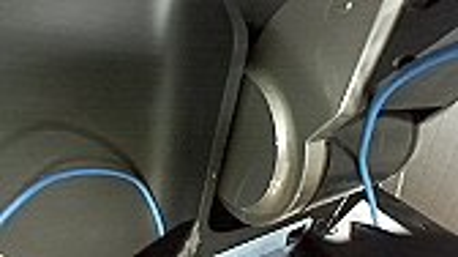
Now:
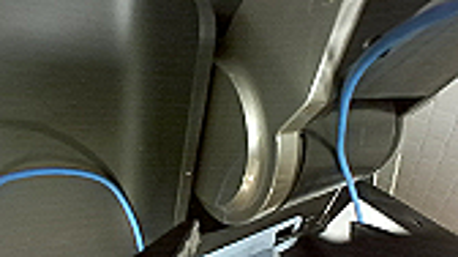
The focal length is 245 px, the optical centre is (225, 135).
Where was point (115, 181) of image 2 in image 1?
[144, 181]
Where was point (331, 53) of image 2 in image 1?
[363, 69]
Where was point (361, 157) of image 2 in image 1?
[378, 162]
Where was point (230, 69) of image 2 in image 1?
[260, 79]
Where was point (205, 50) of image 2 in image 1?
[237, 60]
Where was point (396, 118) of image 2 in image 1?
[413, 127]
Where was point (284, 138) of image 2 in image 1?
[312, 146]
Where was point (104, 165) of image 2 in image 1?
[135, 165]
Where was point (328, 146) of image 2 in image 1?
[350, 153]
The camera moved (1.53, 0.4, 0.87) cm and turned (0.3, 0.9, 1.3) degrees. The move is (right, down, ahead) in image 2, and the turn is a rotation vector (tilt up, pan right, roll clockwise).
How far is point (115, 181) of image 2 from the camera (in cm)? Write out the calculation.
Match in image 1: (144, 181)
Lens distortion: small
With the camera's turn undone = (144, 181) rotated by (-0.3, -0.9, -1.3) degrees = (141, 184)
Parallax in x = 141 - 115 = 26 px
Pixels from centre = 141 - 225 = -84 px
Depth = (focal length * move right - pixels from centre * move ahead) / parallax = (245 * 1.53 - (-84) * 0.87) / 26 = (374.85 - (-73.08)) / 26 = 447.93 / 26 = 17.2 cm
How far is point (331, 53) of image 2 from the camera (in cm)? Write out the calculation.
Match in image 1: (363, 69)
Lens distortion: small
With the camera's turn undone = (363, 69) rotated by (-0.3, -0.9, -1.3) degrees = (356, 68)
Parallax in x = 356 - 331 = 25 px
Pixels from centre = 356 - 225 = 131 px
Depth = (focal length * move right - pixels from centre * move ahead) / parallax = (245 * 1.53 - 131 * 0.87) / 25 = (374.85 - 113.97) / 25 = 260.88 / 25 = 10.4 cm
